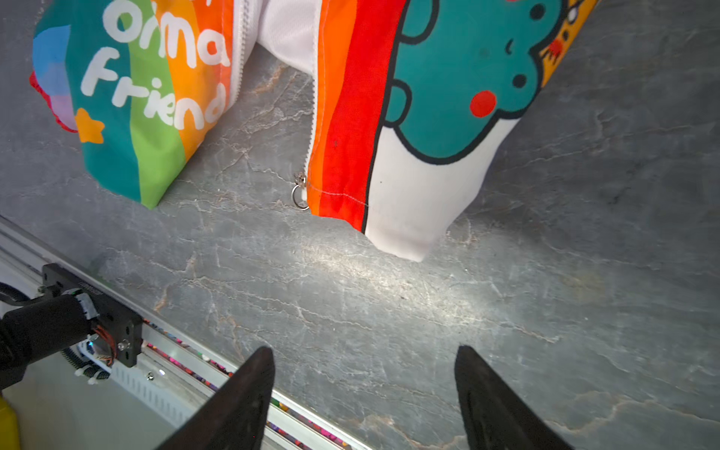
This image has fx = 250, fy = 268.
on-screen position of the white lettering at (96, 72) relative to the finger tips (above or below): Above.
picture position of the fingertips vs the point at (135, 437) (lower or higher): Higher.
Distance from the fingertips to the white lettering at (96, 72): 10 inches.
